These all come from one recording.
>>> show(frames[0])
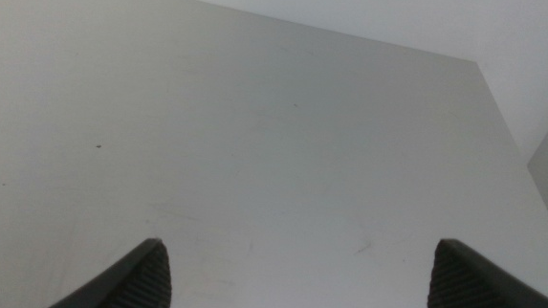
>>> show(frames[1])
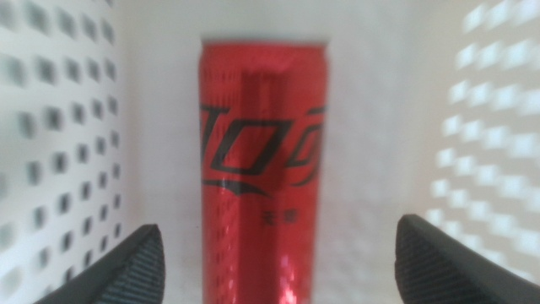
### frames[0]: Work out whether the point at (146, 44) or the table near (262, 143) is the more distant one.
the point at (146, 44)

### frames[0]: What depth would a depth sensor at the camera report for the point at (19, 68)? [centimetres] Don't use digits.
forty centimetres

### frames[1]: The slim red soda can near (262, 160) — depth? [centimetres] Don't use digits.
sixteen centimetres

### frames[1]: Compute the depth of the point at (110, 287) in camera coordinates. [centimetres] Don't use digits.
eight centimetres

